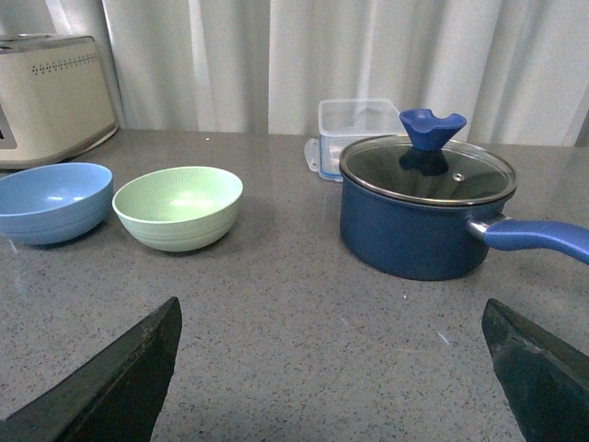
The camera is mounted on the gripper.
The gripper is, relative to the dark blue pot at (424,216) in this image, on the left.
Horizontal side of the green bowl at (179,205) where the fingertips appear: right
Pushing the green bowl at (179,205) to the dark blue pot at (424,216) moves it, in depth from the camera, closer
